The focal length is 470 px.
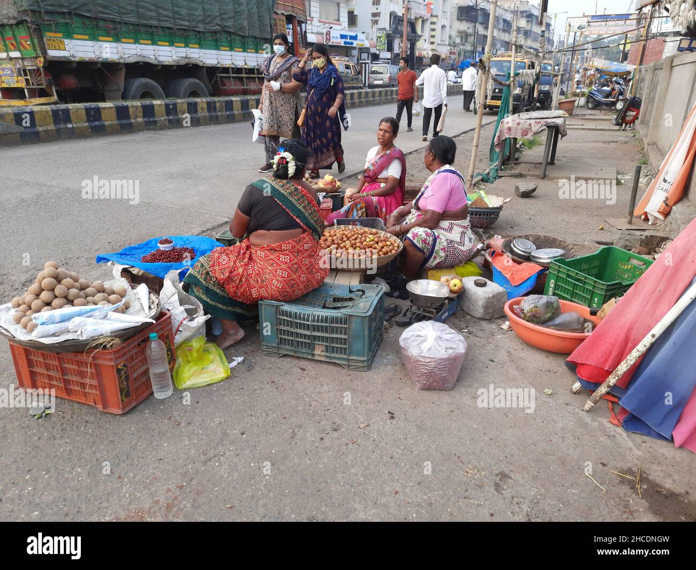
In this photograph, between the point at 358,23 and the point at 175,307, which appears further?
the point at 358,23

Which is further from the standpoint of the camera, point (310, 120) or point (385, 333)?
point (310, 120)

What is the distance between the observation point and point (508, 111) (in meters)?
9.27

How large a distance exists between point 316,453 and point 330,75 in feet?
20.3

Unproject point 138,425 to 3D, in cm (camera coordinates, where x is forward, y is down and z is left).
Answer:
(248, 74, 111)

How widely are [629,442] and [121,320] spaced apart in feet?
8.85

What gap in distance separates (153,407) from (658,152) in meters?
9.47

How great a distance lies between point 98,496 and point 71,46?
12.0 m

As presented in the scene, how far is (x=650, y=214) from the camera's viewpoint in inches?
223

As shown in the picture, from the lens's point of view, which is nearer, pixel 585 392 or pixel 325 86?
pixel 585 392

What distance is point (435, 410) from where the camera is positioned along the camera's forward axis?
8.74ft

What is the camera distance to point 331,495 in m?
2.10

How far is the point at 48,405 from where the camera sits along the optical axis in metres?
2.58

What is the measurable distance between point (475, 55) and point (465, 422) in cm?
7024

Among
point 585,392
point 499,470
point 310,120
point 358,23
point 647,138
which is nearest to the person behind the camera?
point 499,470

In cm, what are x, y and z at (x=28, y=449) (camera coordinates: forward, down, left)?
(231, 81, 157)

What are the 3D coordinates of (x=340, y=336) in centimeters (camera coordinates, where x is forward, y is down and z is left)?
(292, 32, 4)

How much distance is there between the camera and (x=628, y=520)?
79.2 inches

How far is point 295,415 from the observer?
2604mm

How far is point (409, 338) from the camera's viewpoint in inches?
114

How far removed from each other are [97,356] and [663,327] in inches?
112

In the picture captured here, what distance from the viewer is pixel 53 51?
34.3 feet

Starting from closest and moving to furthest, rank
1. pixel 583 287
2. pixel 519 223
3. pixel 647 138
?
pixel 583 287 < pixel 519 223 < pixel 647 138
